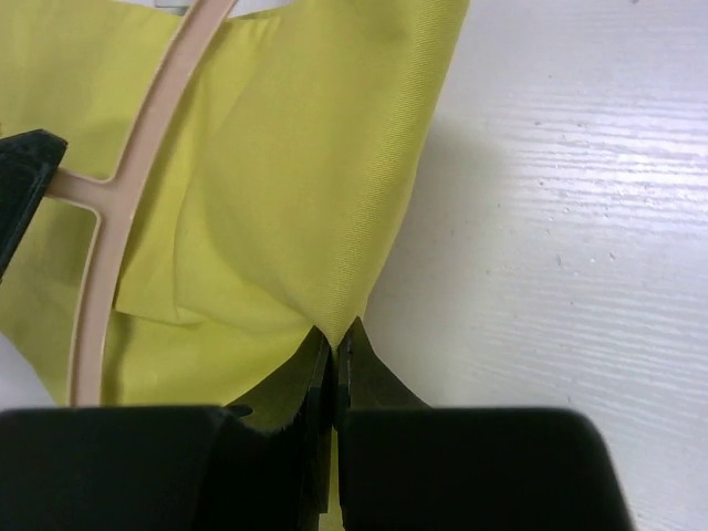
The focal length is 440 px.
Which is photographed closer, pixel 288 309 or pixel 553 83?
pixel 288 309

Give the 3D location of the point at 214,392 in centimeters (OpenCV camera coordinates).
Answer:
(-6.8, 5.9, 21.0)

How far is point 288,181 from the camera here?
14.0 centimetres

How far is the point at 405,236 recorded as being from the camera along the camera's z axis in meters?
0.226

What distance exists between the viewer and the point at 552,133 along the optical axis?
0.662 feet

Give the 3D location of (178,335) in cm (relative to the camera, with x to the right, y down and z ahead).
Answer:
(-9.4, 3.5, 23.0)

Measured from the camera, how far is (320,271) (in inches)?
4.79

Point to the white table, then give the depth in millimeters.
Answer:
(575, 221), 196 millimeters

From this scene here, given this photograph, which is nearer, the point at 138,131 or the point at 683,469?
the point at 683,469

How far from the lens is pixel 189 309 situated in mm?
207

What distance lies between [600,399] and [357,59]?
170 millimetres

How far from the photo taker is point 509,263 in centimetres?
20.6

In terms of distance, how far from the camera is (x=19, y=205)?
194 mm

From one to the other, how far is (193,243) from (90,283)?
93 millimetres

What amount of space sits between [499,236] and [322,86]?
0.116 metres

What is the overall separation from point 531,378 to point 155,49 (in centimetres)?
27.9

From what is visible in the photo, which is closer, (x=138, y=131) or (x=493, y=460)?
(x=493, y=460)

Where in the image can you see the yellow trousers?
(277, 166)

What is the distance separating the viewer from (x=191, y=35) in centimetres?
24.0
